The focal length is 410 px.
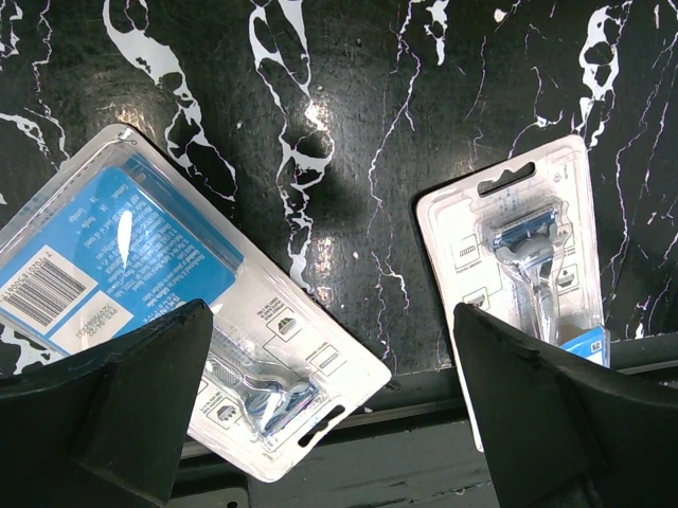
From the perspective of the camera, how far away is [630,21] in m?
0.208

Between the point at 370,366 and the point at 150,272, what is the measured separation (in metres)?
0.132

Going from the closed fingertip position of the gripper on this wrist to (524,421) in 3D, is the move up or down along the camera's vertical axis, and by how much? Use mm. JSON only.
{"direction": "down", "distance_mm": 19}

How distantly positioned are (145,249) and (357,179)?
102 millimetres

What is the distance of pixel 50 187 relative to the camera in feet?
0.553

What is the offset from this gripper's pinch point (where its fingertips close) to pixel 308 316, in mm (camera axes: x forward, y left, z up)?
(71, 15, -12)

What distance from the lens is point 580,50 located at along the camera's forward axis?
0.207 meters

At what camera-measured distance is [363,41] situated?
182 mm

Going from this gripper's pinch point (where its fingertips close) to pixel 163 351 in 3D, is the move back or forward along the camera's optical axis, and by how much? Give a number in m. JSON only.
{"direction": "back", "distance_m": 0.043}

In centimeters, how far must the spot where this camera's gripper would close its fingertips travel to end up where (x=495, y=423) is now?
6.3

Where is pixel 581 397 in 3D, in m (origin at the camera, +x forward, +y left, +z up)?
(0.075, -0.044, -0.025)

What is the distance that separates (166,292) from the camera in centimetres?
18.0

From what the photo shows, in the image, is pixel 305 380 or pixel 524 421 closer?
pixel 524 421

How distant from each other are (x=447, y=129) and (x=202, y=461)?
0.769 ft

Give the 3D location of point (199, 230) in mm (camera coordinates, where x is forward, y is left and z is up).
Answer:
(180, 62, 12)

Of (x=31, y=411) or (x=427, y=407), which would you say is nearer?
(x=31, y=411)

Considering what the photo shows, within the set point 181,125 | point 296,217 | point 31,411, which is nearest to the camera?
point 31,411

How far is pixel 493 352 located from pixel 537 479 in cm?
3.4

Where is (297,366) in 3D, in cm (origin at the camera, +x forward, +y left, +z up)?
(23.1, 2.4, -6.1)

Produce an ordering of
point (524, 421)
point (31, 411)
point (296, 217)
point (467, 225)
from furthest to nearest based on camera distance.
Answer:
point (467, 225) → point (296, 217) → point (524, 421) → point (31, 411)

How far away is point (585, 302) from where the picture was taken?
261mm

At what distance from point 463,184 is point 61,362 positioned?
0.188 m

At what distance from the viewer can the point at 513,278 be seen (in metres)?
0.242

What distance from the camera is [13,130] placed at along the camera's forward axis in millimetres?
163

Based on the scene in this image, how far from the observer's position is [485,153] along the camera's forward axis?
21.5 cm

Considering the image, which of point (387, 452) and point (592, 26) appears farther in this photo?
point (387, 452)

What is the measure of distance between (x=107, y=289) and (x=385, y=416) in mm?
185
